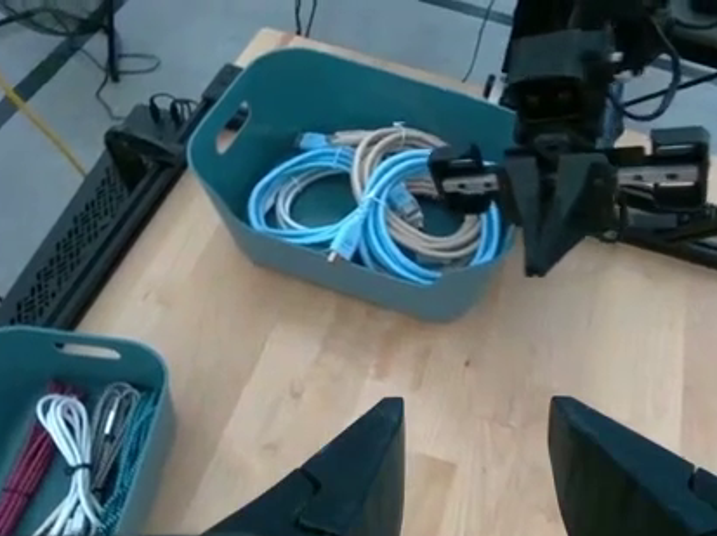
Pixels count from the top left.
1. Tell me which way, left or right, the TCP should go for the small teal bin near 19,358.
Left.
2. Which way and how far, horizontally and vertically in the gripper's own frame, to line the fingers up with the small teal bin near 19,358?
Left: 12.1 in, then down: 4.4 in.
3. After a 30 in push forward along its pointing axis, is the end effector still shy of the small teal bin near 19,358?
No.
